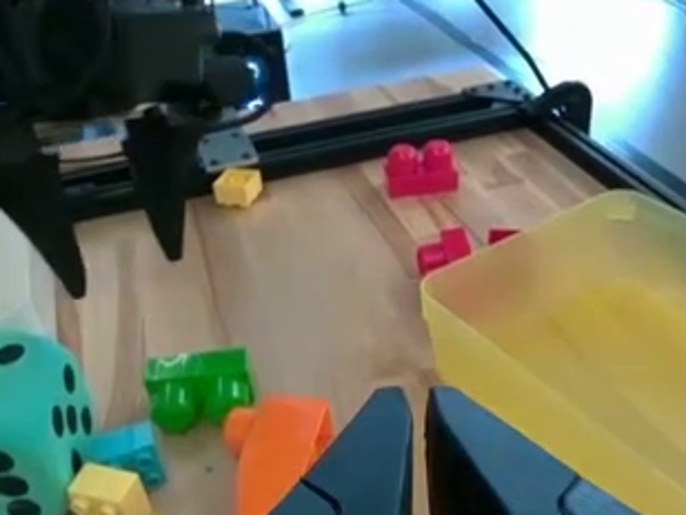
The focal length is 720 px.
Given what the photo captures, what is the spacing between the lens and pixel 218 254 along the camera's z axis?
1.964 ft

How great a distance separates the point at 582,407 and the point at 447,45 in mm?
3212

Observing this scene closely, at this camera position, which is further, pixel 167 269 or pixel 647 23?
pixel 647 23

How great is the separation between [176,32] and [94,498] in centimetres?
22.8

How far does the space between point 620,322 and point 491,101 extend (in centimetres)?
35.8

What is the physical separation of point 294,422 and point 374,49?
10.749ft

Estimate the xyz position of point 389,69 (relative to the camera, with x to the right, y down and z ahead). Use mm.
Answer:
(206, -821, 3235)

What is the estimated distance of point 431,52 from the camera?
338.8 cm

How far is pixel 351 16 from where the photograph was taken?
3971mm

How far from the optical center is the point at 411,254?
57.4cm

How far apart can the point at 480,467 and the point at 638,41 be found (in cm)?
377.1

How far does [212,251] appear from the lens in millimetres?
603

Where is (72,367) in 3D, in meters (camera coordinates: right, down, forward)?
(-0.151, 0.062, 0.403)

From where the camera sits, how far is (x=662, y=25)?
3.604 meters

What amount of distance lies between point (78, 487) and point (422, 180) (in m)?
0.399

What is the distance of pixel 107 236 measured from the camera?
2.096 ft

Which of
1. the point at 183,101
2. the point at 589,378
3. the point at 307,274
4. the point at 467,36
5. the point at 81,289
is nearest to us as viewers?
the point at 81,289

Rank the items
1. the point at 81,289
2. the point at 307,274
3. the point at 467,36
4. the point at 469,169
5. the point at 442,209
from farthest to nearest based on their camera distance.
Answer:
1. the point at 467,36
2. the point at 469,169
3. the point at 442,209
4. the point at 307,274
5. the point at 81,289

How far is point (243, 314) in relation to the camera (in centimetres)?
52.8

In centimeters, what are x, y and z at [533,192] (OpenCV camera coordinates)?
(16.8, -5.7, 63.9)

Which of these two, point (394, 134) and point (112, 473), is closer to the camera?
point (112, 473)

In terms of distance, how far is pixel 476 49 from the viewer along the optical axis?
336.5cm

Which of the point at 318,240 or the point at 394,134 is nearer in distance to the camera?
the point at 318,240
